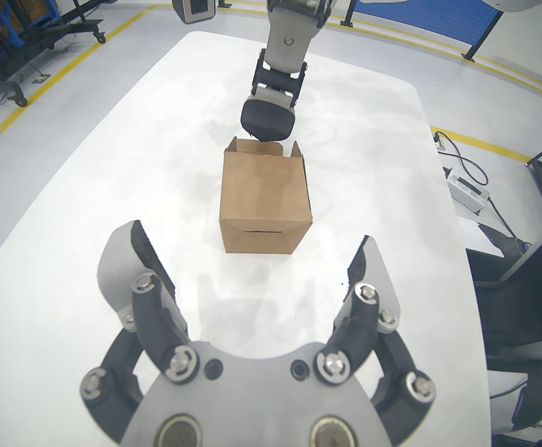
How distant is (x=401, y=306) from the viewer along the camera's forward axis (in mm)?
229

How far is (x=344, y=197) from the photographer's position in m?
0.296

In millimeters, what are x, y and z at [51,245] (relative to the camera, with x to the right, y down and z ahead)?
(-240, 21, 220)

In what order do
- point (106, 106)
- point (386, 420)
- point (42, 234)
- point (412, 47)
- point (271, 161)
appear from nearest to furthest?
point (386, 420), point (271, 161), point (42, 234), point (106, 106), point (412, 47)

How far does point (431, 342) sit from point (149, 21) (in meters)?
3.163

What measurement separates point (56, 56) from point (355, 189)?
276.9cm

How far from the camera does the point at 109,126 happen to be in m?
0.316

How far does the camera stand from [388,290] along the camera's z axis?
0.087 m

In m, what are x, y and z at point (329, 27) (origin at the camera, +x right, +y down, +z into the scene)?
(0.772, -2.181, 2.069)

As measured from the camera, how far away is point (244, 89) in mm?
390

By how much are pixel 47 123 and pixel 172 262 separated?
5.623 feet

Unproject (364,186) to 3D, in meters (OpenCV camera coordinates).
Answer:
(0.162, -0.063, 0.309)

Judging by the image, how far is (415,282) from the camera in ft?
0.804

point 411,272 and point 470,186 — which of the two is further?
point 470,186

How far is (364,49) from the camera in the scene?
186.0 centimetres

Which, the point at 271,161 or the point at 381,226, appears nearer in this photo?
the point at 271,161

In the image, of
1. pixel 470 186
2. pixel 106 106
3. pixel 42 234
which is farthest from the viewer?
pixel 106 106

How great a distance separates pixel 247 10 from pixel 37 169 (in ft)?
8.824

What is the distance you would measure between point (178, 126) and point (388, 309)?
368 mm

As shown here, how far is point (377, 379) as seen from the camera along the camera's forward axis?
0.629ft

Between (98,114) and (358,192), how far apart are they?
63.92 inches

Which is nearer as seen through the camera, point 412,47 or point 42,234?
point 42,234

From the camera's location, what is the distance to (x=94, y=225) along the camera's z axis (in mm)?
237
